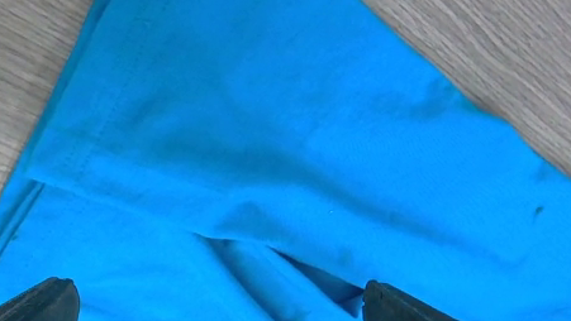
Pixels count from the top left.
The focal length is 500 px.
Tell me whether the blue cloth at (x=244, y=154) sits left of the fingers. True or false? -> false
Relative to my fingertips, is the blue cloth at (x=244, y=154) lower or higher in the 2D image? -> higher
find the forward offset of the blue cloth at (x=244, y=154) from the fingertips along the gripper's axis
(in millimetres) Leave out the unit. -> 80
